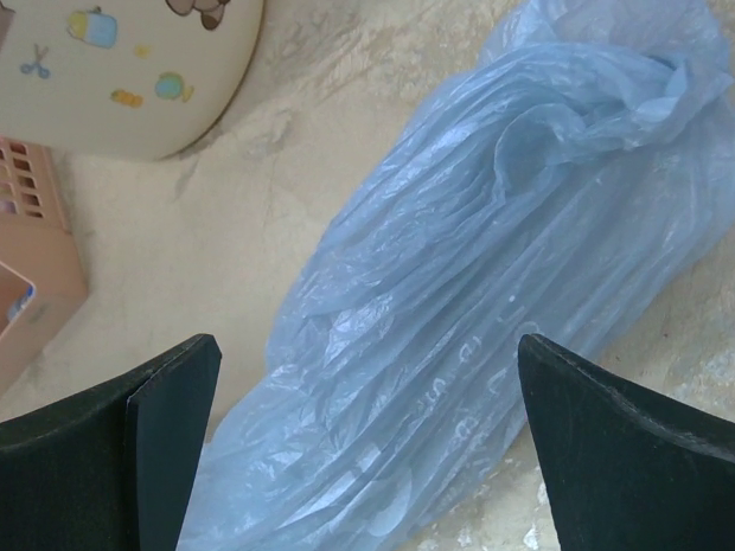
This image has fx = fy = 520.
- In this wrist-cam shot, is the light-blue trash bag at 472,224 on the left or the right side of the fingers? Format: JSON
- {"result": "right"}
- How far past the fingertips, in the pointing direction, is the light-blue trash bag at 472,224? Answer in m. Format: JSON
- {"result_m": 0.048}
